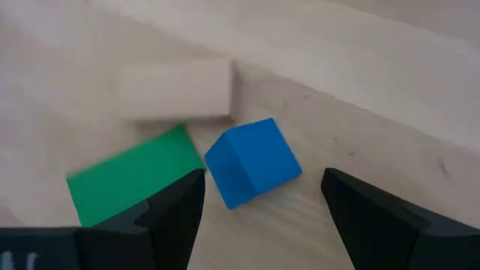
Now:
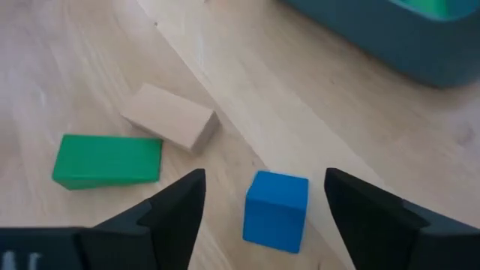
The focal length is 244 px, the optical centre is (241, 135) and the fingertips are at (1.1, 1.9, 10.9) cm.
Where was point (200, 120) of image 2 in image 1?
[221, 79]
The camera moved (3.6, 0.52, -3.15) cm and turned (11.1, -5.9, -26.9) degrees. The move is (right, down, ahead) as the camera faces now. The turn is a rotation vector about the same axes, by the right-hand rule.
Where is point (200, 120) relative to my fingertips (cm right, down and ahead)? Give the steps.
In image 1: (221, 79)
Lens distortion: small
Without the rotation = (221, 79) rotated by (-11.1, 5.9, 26.9) degrees = (262, 128)
Disparity in x = 262 - 200 = 62 px
Pixels from centre = 262 - 241 = 21 px
Depth = (focal length · move right - pixels from centre · move ahead) / disparity = (244 · 3.6 - 21 · (-3.15)) / 62 = (878.4 - (-66.15)) / 62 = 944.55 / 62 = 15.2 cm
Right of the camera = (x - centre x) · depth / focal length = (200 - 241) · 15.2 / 244 = -2.6 cm
Down from the camera = (y - centre y) · depth / focal length = (120 - 135) · 15.2 / 244 = -0.9 cm
Offset = (right, down, depth) - fingertips = (-2.6, -0.9, 15.2) - (1.1, 1.9, 10.9) = (-3.7, -2.8, 4.3) cm
Between the fingers? no
